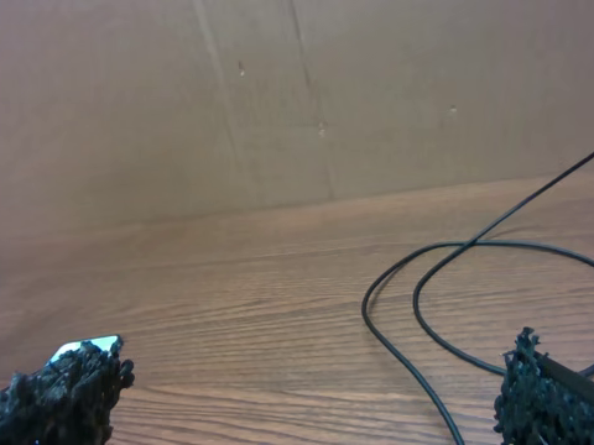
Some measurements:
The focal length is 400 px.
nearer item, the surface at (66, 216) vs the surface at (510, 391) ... The surface at (510, 391)
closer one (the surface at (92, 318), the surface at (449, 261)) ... The surface at (449, 261)
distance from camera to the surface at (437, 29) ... 0.508m
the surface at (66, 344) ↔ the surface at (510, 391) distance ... 0.511m
